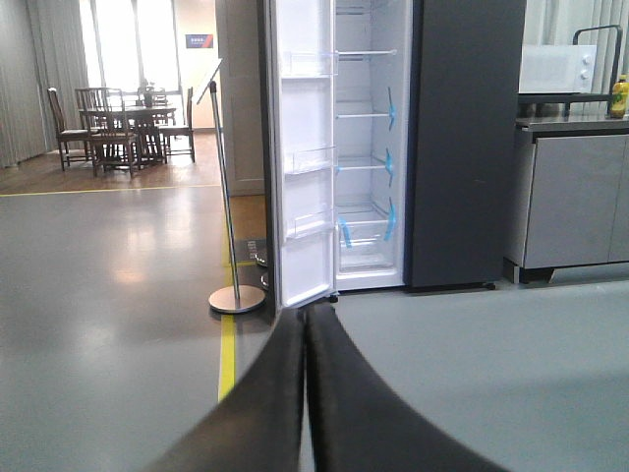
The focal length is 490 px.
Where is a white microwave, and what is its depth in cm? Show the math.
Position in the image: (552, 69)
Edges: (558, 45), (558, 92)
Span in the image = 92 − 45 = 47 px
Real span ≈ 22.9 cm
Distance = focal length × real span / span in the image = 490 × 22.9 / 47 = 238.7 cm
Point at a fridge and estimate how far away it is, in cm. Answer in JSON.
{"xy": [462, 147], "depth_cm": 219.9}
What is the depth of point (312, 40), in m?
1.891
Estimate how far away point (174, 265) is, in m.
2.830
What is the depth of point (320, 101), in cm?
201.3
